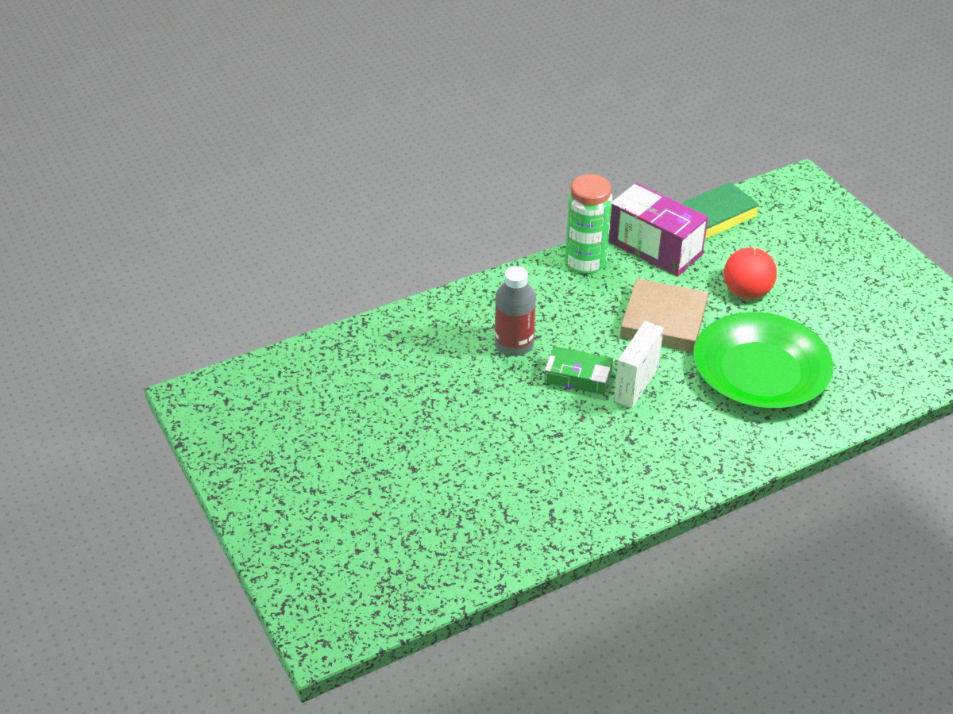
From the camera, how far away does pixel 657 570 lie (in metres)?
2.583

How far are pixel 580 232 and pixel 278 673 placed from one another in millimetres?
984

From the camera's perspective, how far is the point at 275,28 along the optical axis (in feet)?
13.028

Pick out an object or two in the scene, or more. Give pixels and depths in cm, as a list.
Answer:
- sponge (723, 207): 211.3 cm

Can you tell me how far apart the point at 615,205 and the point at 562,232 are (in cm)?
127.2

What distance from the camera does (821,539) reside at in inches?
103.76

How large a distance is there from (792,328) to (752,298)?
83 mm

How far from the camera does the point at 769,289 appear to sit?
6.475ft

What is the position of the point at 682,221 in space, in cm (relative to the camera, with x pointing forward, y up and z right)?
(200.8, 19.6, 29.8)

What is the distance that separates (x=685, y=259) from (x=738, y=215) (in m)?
0.142

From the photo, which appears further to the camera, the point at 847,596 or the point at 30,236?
the point at 30,236

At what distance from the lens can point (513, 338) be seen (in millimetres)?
1887

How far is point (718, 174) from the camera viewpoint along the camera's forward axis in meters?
3.475

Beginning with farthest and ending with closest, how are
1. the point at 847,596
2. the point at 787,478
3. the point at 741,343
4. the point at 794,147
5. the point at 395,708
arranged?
the point at 794,147 > the point at 847,596 > the point at 395,708 > the point at 741,343 > the point at 787,478

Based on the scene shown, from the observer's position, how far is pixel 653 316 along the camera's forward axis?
1937mm

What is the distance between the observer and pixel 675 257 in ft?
6.603

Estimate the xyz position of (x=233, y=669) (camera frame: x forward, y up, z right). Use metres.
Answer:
(2.423, -0.547, -0.424)

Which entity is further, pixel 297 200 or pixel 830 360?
pixel 297 200
